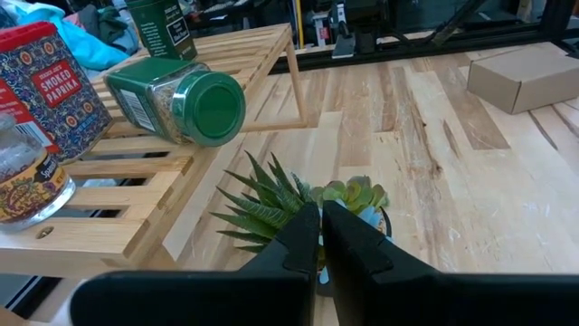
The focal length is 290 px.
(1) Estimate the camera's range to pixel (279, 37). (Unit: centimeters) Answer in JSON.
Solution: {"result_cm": 38.7}
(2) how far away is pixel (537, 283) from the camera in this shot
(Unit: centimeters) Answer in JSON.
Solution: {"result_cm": 3.4}
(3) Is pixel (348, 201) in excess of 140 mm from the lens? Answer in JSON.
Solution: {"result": true}
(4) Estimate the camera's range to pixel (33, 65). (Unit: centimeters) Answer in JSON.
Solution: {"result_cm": 18.7}
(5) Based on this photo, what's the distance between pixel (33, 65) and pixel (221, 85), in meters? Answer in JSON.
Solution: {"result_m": 0.129}
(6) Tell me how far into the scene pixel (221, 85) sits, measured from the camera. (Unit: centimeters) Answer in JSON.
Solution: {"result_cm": 17.0}
